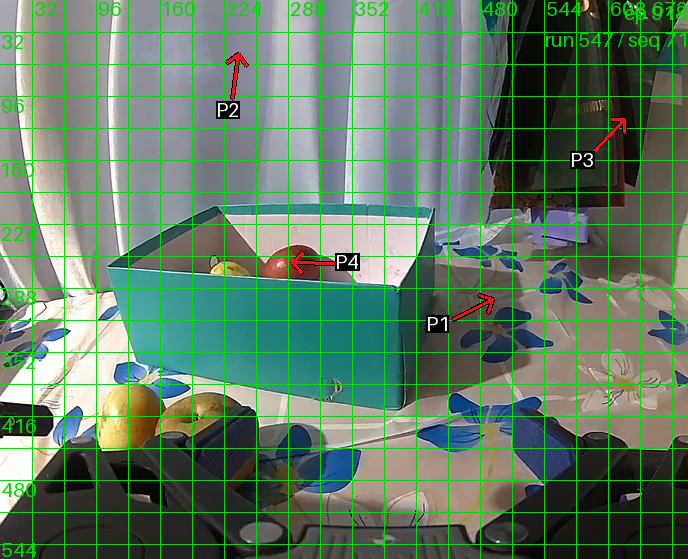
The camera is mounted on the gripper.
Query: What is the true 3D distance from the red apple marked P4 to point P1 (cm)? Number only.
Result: 23.5
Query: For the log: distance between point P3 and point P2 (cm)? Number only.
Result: 47.8
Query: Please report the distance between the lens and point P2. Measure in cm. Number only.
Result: 49.4
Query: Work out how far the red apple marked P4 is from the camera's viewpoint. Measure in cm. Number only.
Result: 46.3
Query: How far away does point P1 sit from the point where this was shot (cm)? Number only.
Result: 46.7
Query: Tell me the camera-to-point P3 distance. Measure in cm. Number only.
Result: 33.5
